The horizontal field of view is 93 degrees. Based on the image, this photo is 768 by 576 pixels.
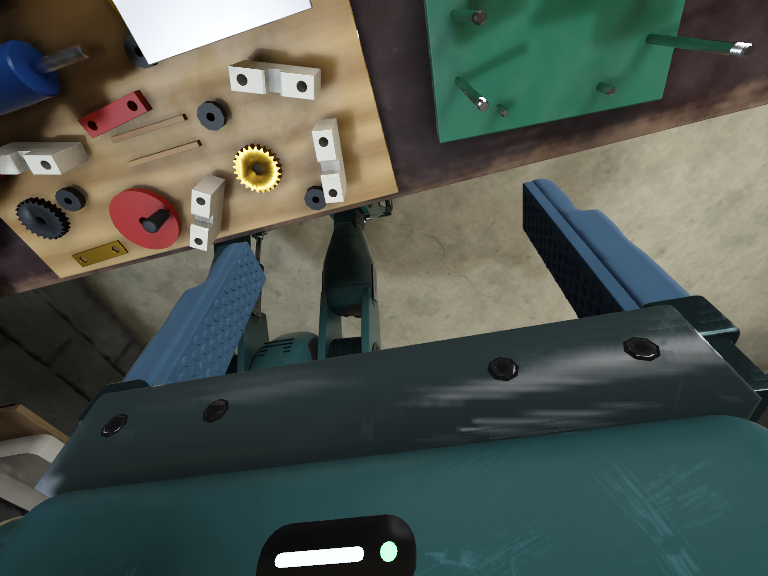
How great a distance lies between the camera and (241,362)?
723mm

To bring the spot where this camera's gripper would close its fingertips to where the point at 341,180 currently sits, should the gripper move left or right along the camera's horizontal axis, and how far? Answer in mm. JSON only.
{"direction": "left", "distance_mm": 46}

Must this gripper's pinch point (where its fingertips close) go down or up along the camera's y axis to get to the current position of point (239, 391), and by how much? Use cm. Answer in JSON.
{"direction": "down", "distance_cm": 4.1}

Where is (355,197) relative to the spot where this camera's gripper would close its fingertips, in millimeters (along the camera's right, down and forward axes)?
(-35, -90, 302)

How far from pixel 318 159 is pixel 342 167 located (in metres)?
0.044

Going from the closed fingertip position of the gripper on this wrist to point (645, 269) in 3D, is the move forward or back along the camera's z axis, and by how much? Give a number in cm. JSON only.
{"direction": "back", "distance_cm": 6.5}

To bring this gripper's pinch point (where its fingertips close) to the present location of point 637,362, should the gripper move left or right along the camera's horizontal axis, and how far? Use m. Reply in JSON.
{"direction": "right", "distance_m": 0.038}

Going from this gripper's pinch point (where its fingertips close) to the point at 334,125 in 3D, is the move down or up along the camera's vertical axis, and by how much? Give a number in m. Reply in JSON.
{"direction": "up", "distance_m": 0.147}

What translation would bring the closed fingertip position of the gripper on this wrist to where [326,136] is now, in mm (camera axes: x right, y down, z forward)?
(-57, -128, 213)

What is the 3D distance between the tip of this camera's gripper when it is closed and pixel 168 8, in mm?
297

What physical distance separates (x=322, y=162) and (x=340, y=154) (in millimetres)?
27

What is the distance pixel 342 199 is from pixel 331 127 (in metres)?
0.074

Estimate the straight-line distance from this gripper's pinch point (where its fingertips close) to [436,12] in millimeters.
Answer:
298

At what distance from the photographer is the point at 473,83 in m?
0.370

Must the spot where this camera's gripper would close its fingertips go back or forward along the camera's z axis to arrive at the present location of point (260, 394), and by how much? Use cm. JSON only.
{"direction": "back", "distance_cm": 8.5}

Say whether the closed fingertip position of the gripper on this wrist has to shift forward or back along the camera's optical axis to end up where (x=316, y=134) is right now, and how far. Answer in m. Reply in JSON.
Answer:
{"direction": "forward", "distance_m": 0.212}

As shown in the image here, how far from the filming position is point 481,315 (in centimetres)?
171.9

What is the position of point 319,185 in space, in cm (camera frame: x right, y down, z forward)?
(-7.8, -12.4, 44.4)

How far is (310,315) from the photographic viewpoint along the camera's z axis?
5.639 ft

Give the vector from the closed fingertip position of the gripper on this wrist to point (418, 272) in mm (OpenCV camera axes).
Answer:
(148, -44, 1419)
